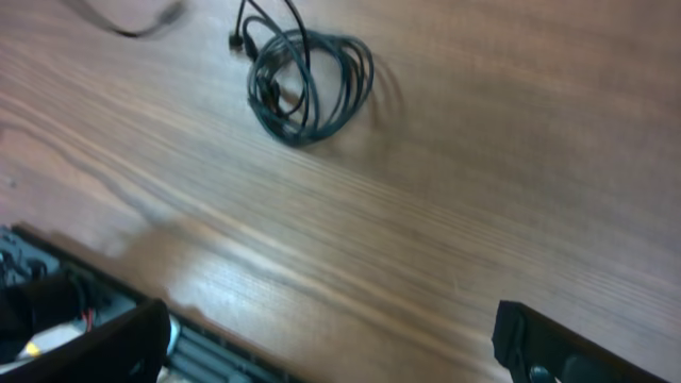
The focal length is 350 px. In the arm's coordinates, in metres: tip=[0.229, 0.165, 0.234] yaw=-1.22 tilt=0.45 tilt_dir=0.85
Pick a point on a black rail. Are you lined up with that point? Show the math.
Black rail: pixel (115, 285)
Spot straight below the gripper: (395, 218)
Error right in the picture ≈ -0.328 m
Error up in the picture ≈ -0.091 m
Picture right, in the arm's axes = (cos(yaw), sin(yaw)) = (cos(-1.22), sin(-1.22)) = (0.344, -0.939)
Picture up, in the arm's axes = (-sin(yaw), cos(yaw)) = (0.939, 0.344)
Move = error right · picture right + error up · picture up = -0.328 · (0.344, -0.939) + (-0.091) · (0.939, 0.344) = (-0.198, 0.277) m
New position = tip + move = (0.229, 0.165) + (-0.198, 0.277) = (0.031, 0.442) m
Distance to move = √((-0.198)² + 0.277²) = 0.340 m
Lined up (within 0.02 m)? 0.340 ≥ 0.02, so no
